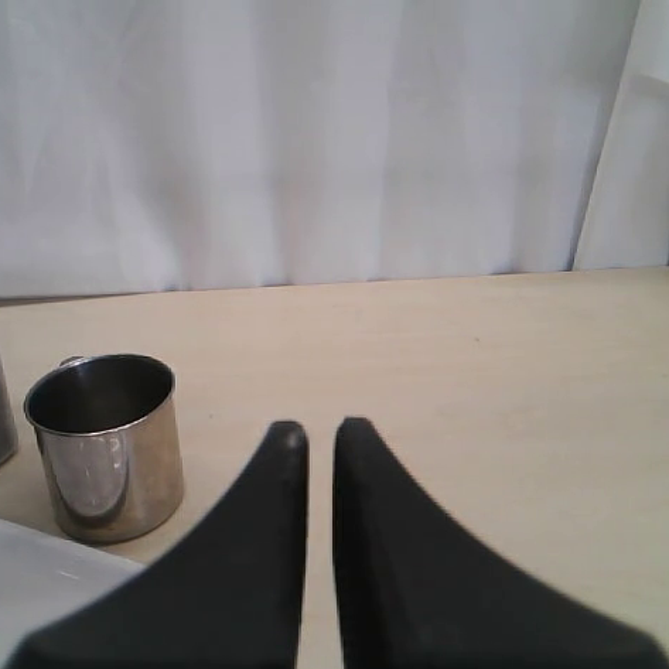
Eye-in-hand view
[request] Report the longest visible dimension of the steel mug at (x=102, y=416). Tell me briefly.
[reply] It comes to about 4.3 inches.
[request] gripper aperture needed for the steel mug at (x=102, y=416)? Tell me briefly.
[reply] roughly 3.0 inches
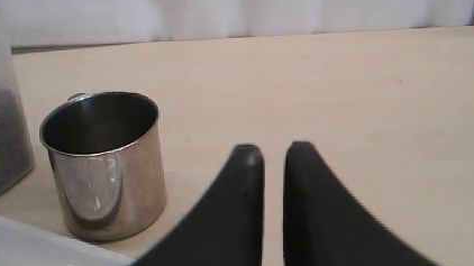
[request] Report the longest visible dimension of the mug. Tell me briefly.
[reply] It comes to about 4.3 inches.
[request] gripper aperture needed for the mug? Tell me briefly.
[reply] roughly 2.9 inches
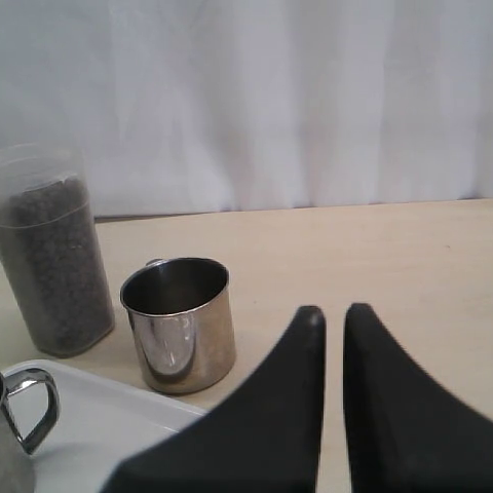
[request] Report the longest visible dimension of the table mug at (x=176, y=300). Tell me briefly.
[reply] It comes to about 4.3 inches.
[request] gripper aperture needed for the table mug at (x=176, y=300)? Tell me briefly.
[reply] roughly 3.0 inches
